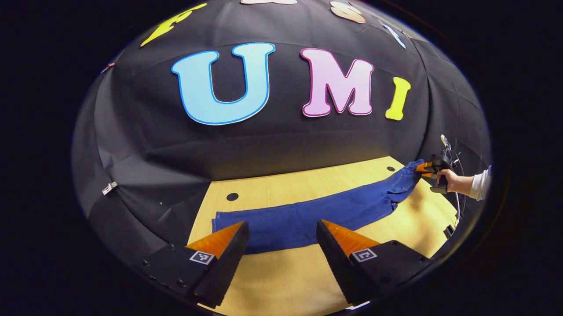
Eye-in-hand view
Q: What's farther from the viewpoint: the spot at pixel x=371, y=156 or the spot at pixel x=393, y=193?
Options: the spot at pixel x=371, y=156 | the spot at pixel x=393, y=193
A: the spot at pixel x=371, y=156
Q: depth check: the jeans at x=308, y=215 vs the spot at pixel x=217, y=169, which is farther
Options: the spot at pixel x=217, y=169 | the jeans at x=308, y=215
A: the spot at pixel x=217, y=169
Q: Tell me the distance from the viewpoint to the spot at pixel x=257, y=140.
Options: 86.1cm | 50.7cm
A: 50.7cm
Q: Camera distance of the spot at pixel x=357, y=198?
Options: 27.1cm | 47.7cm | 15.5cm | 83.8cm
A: 47.7cm
